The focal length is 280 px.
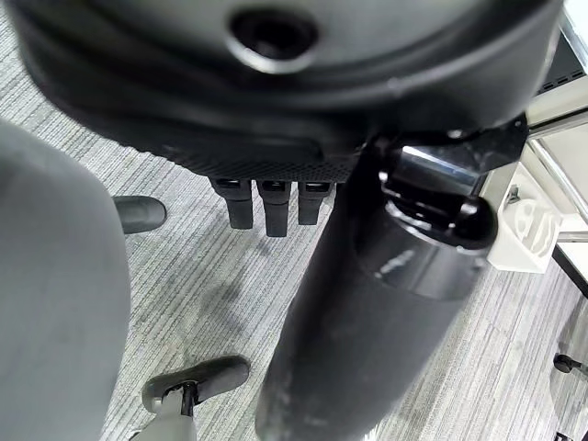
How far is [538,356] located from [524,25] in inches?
52.42

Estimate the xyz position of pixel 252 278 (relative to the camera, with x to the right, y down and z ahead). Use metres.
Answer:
(-0.123, 0.108, 0.636)

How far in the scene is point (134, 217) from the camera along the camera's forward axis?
50.4 cm

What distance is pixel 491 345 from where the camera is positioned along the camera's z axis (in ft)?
2.90

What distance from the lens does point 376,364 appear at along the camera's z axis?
71mm

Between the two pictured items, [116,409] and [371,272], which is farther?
[116,409]

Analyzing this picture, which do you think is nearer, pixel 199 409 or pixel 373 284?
pixel 373 284

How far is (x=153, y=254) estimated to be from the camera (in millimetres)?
561

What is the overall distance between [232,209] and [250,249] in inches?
19.23

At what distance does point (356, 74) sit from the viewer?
4.7 centimetres

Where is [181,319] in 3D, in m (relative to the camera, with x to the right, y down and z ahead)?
(-0.260, 0.183, 0.580)

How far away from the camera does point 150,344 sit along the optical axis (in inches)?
22.00

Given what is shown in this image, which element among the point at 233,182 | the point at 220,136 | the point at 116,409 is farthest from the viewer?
the point at 116,409

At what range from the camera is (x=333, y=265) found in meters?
0.07

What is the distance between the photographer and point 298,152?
0.07 meters

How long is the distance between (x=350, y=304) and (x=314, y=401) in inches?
1.43

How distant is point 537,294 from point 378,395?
123.3 centimetres

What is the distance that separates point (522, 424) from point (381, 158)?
1.35 meters

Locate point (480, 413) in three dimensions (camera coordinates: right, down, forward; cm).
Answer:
(55.3, 57.3, 86.3)

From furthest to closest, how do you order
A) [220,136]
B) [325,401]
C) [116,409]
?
1. [116,409]
2. [325,401]
3. [220,136]

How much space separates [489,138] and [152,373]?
2.243 feet

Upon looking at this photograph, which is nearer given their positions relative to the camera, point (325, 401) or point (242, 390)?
point (325, 401)

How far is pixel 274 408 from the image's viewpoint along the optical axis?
9.6cm
